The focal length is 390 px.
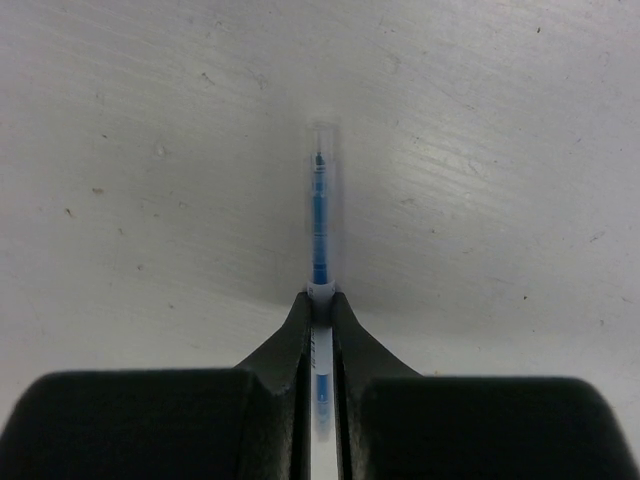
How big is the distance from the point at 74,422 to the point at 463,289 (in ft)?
0.431

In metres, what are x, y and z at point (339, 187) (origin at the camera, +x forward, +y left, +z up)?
(0.123, -0.004, 0.018)

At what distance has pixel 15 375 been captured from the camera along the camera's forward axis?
0.611 feet

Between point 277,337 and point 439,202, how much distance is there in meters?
0.065

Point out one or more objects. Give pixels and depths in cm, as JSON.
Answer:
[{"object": "thin pen", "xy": [321, 215], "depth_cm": 12.8}]

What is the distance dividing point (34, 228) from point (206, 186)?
67 millimetres

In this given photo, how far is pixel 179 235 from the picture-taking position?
0.136 metres

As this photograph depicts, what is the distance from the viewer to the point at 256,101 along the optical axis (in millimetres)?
109

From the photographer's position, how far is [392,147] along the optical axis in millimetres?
114

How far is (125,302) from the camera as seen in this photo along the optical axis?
15.5 cm

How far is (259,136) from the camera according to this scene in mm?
115

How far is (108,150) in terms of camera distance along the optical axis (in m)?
0.119

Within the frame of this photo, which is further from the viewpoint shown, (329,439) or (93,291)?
(329,439)

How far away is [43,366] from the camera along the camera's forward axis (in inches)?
7.13

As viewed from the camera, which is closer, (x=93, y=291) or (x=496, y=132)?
(x=496, y=132)

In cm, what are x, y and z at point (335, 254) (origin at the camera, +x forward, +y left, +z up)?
(13.7, -0.3, -0.3)

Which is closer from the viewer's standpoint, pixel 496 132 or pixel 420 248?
pixel 496 132

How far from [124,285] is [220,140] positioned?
74 mm
